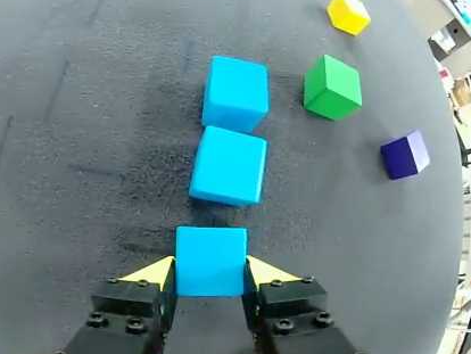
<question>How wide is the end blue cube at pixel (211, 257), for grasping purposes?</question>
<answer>roughly 3.0 cm</answer>
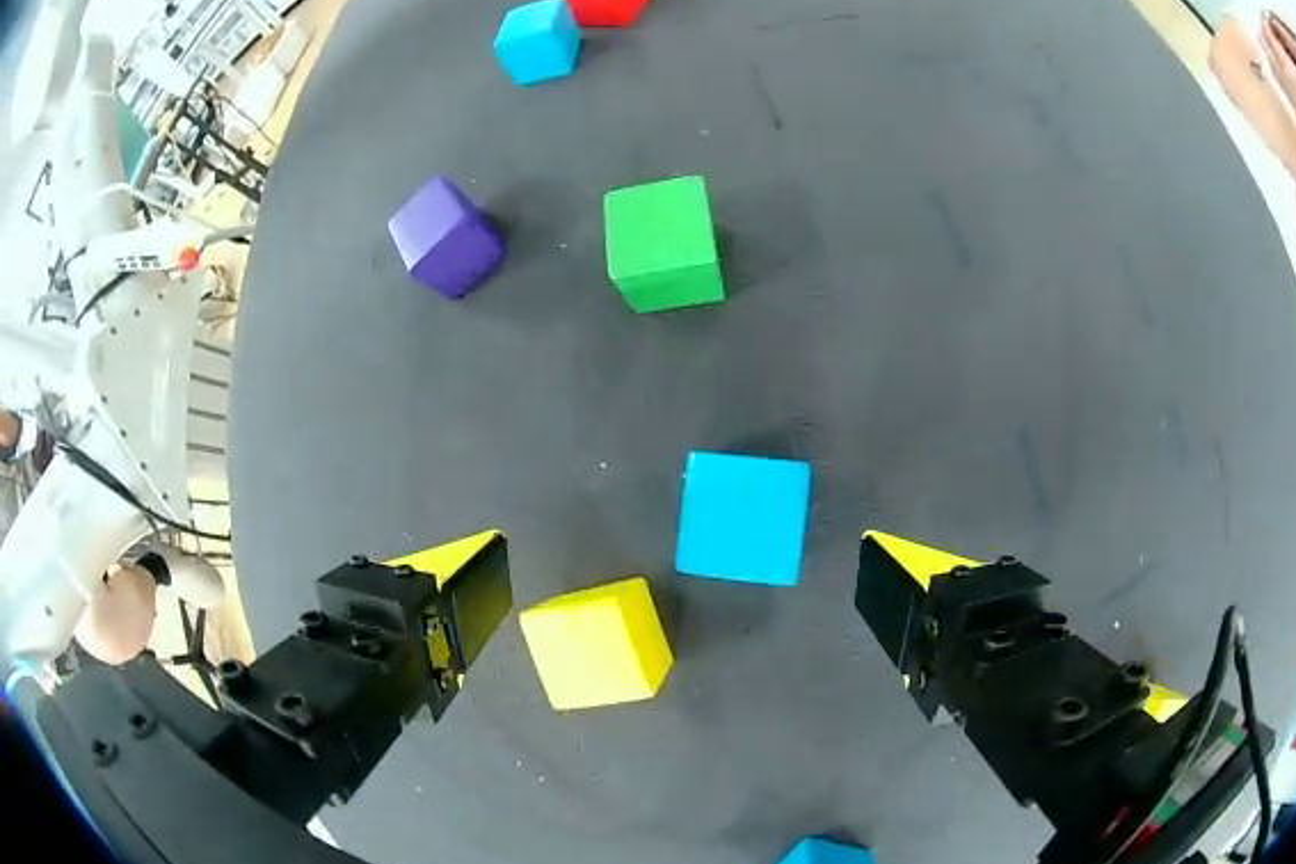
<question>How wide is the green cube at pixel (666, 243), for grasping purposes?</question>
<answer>roughly 3.1 cm</answer>
